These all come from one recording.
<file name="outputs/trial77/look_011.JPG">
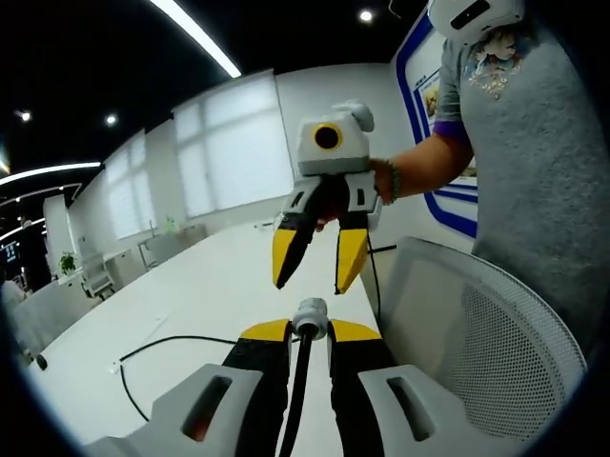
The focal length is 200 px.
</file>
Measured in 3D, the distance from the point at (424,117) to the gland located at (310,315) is 2.4m.
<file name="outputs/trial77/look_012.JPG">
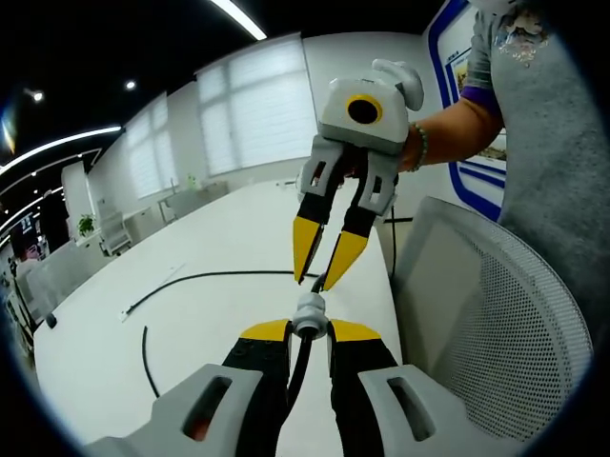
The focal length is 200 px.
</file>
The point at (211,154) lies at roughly 2.6m from the camera.
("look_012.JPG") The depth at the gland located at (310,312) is 0.1m.
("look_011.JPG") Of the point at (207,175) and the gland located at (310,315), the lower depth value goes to the gland located at (310,315).
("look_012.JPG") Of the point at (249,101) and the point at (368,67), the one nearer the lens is the point at (368,67).
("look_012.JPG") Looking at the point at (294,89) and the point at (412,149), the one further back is the point at (294,89).
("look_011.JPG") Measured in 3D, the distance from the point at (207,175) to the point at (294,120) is 1.4m.
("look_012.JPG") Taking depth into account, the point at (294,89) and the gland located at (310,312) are 2.7m apart.
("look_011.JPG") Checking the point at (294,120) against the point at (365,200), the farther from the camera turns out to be the point at (294,120).
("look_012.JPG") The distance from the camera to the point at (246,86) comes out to 2.1m.
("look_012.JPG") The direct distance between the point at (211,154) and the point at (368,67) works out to 2.5m.
